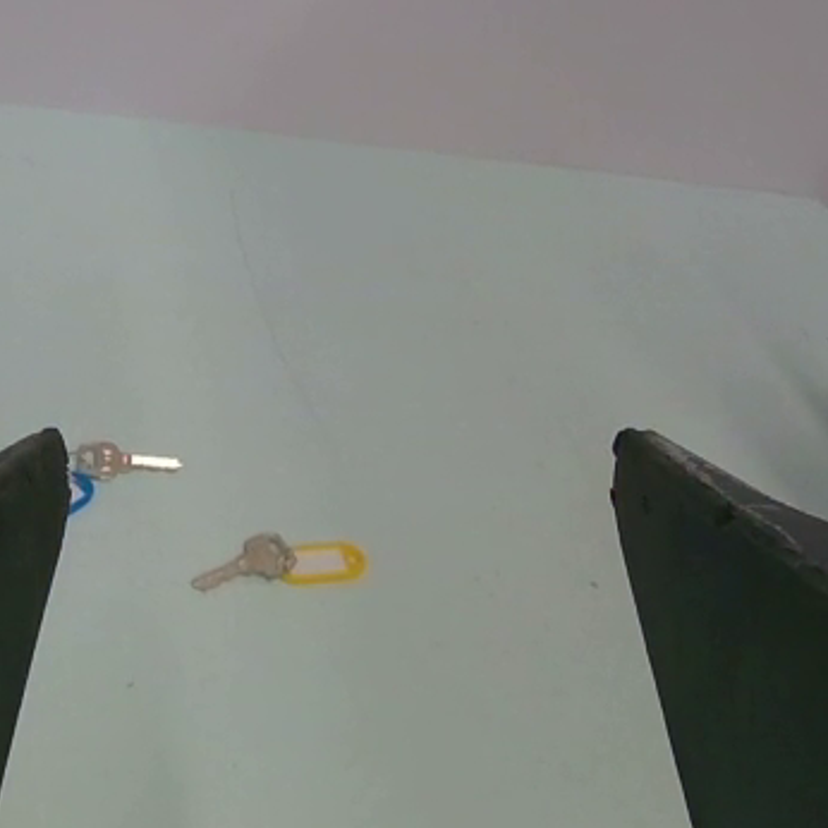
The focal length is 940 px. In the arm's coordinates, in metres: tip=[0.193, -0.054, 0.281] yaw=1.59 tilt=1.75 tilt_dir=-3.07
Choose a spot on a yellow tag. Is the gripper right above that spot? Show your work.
Yellow tag: pixel (321, 561)
Going straight down, the gripper lands: below the image
Gap right in the image ≈ 0.060 m
Gap up in the image ≈ 0.195 m
Image right, in the arm's axes = (cos(yaw), sin(yaw)) = (cos(1.59), sin(1.59)) = (-0.019, 1.000)
Image up, in the arm's axes = (-sin(yaw), cos(yaw)) = (-1.000, -0.019)
Move = gap right × image right + gap up × image up = 0.060 × (-0.019, 1.000) + 0.195 × (-1.000, -0.019) = (-0.196, 0.056) m
Target = tip + move = (0.193, -0.054) + (-0.196, 0.056) = (-0.003, 0.002) m
Distance to move = √((-0.196)² + 0.056²) = 0.204 m
Lined up (within 0.02 m)? 0.204 ≥ 0.02, so no
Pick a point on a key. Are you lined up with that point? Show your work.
Key: pixel (269, 556)
Going straight down, the gripper lands: below the image
Gap right in the image ≈ 0.033 m
Gap up in the image ≈ 0.191 m
Image right, in the arm's axes = (cos(yaw), sin(yaw)) = (cos(1.59), sin(1.59)) = (-0.019, 1.000)
Image up, in the arm's axes = (-sin(yaw), cos(yaw)) = (-1.000, -0.019)
Move = gap right × image right + gap up × image up = 0.033 × (-0.019, 1.000) + 0.191 × (-1.000, -0.019) = (-0.192, 0.029) m
Target = tip + move = (0.193, -0.054) + (-0.192, 0.029) = (0.001, -0.025) m
Distance to move = √((-0.192)² + 0.029²) = 0.194 m
Lined up (within 0.02 m)? 0.194 ≥ 0.02, so no
